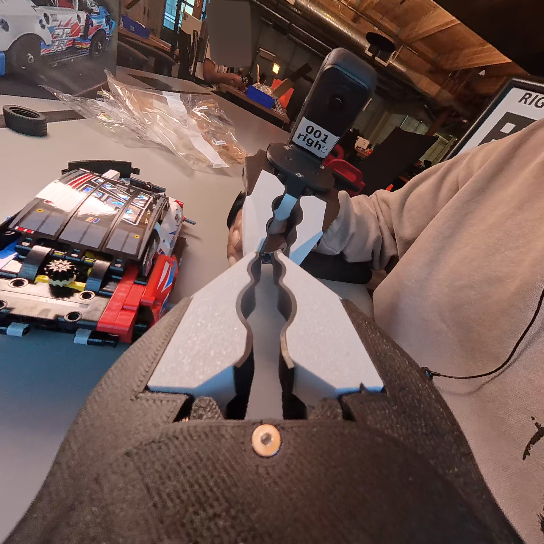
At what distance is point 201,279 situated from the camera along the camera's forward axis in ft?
0.868

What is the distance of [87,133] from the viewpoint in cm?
41.6

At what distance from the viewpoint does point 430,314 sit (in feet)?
0.903

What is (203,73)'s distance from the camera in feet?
7.910

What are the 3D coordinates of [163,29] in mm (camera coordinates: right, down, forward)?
(-1859, -4129, 4161)

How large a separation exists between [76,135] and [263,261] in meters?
0.456

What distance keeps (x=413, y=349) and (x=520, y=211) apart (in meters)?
0.174

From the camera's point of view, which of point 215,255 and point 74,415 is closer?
point 74,415

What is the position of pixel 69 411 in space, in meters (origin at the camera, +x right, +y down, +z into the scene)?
(-0.118, 0.081, 0.135)

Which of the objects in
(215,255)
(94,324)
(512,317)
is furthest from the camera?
(215,255)

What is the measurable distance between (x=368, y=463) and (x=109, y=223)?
19.7cm

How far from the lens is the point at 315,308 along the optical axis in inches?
3.57

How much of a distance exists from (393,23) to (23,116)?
7.234 m

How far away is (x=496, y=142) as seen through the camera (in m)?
0.323

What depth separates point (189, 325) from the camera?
3.23 inches

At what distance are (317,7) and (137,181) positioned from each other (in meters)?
7.055

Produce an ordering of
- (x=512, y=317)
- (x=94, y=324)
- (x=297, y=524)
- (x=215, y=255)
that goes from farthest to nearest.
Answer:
1. (x=215, y=255)
2. (x=512, y=317)
3. (x=94, y=324)
4. (x=297, y=524)

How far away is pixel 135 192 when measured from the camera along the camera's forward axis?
0.208 metres

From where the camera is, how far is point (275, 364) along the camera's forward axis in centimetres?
22.1

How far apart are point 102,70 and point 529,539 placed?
89.1cm

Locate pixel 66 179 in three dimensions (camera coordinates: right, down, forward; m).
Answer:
(-0.155, -0.069, 0.180)

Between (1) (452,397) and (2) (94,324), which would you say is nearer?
(2) (94,324)

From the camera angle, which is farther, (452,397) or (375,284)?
(375,284)
